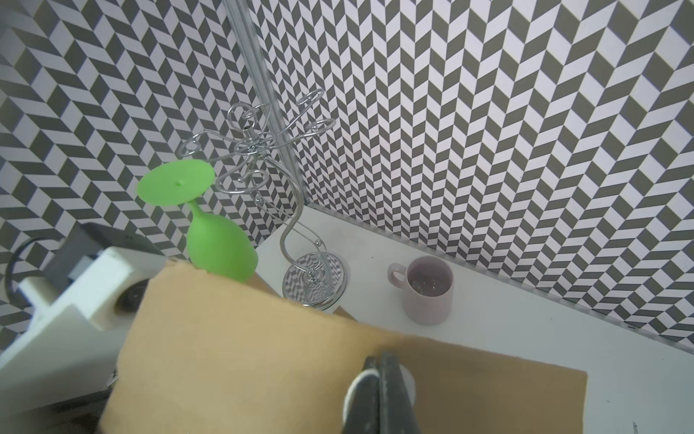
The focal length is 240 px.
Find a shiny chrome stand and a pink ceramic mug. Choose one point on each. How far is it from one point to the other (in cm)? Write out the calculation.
Shiny chrome stand: at (314, 284), depth ~ 55.5 cm
Pink ceramic mug: at (427, 284), depth ~ 50.6 cm
Gap in the image plane ~ 24.6 cm
Depth gap = 55.5 - 50.6 = 4.9 cm
Total distance = sqrt(gap in the image plane**2 + depth gap**2) = sqrt(24.6**2 + 4.9**2) = 25.1 cm
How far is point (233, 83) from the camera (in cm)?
54.6
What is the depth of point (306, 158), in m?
0.690
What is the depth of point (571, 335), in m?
0.450
